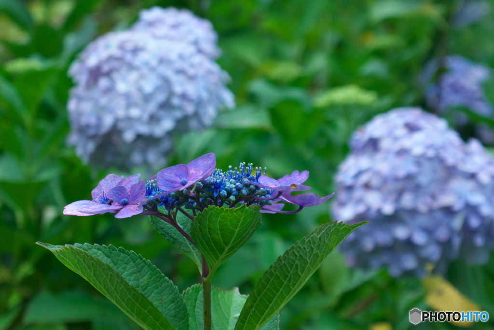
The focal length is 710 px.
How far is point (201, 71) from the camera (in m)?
0.700
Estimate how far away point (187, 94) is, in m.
0.672
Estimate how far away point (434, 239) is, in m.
0.613
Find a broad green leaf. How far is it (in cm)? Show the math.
Position in the image: (223, 232)
Edges: (200, 251), (258, 206)
Size in pixels = √((258 - 200)² + (251 - 206)²) = 73 px
True size ≈ 3.4 cm
Distance = focal length × true size / size in pixels = 710 × 3.4 / 73 = 33.1 cm
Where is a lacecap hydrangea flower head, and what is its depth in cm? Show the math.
Position in the image: (196, 191)
Edges: (65, 207), (332, 194)
Size in pixels = √((332 - 65)² + (207 - 194)²) = 267 px
True size ≈ 12.8 cm
Distance = focal length × true size / size in pixels = 710 × 12.8 / 267 = 34.0 cm
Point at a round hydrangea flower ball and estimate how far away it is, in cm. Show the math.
Position in the image: (140, 97)
Edges: (70, 125), (219, 67)
Size in pixels = √((219 - 70)² + (125 - 67)²) = 160 px
True size ≈ 15.3 cm
Distance = focal length × true size / size in pixels = 710 × 15.3 / 160 = 67.9 cm
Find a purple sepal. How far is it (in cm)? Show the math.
Position in the image: (185, 173)
Edges: (158, 185), (215, 161)
Size in pixels = √((215 - 158)² + (185 - 161)²) = 62 px
True size ≈ 2.9 cm
Distance = focal length × true size / size in pixels = 710 × 2.9 / 62 = 33.2 cm
